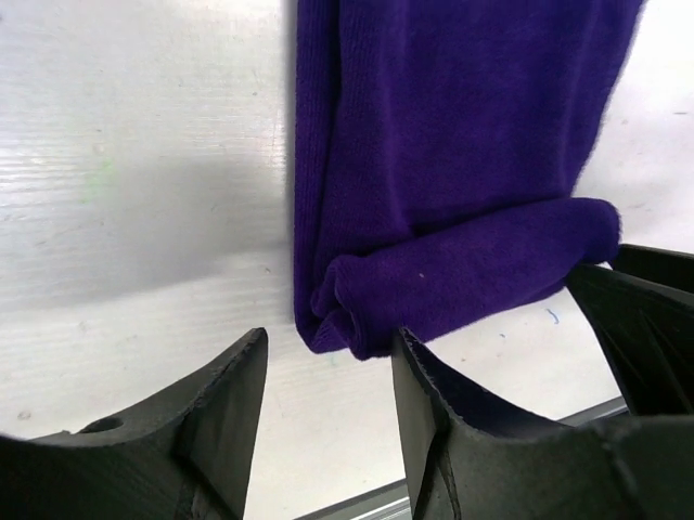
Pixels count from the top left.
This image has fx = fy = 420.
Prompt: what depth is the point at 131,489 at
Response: roughly 5.3 cm

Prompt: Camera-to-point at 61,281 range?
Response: roughly 14.5 cm

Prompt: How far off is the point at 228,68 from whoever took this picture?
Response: roughly 13.4 cm

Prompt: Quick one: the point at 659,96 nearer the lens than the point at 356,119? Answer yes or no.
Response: no

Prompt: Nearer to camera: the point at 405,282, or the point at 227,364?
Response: the point at 227,364

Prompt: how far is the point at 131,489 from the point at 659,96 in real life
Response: roughly 28.4 cm

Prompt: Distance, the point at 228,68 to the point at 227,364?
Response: roughly 9.2 cm

